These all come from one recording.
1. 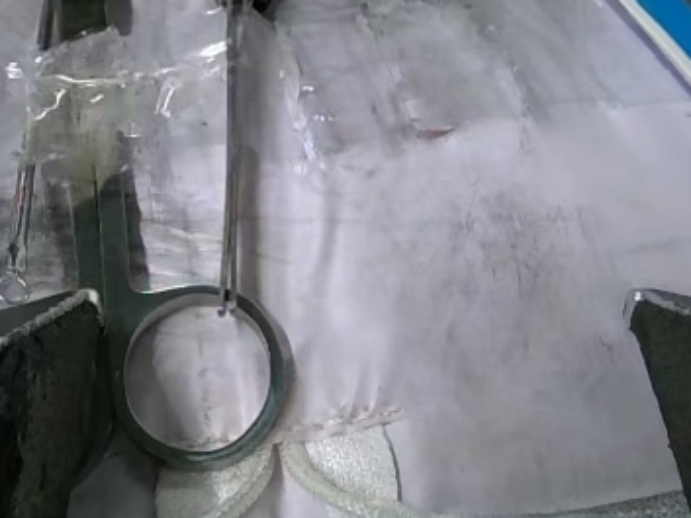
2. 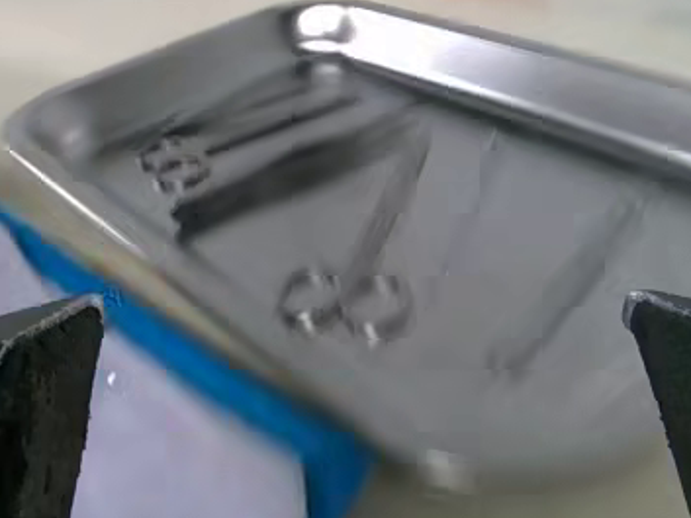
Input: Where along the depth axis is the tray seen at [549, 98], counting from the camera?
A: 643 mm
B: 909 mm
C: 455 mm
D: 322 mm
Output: D
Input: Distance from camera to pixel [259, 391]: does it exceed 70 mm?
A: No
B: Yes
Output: B
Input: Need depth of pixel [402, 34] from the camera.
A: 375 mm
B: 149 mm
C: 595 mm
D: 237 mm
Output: A
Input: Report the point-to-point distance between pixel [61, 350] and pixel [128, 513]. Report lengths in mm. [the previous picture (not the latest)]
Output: 20 mm
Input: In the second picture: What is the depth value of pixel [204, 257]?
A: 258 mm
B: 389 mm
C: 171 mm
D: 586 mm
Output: A
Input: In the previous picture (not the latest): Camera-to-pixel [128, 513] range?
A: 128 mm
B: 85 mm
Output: B
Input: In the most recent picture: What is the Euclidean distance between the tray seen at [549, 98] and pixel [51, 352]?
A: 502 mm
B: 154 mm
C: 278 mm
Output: C
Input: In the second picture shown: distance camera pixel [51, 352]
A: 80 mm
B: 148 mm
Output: A
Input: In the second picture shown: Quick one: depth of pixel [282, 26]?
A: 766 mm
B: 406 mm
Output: B
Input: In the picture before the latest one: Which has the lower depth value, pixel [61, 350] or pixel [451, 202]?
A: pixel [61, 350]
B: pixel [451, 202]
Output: A
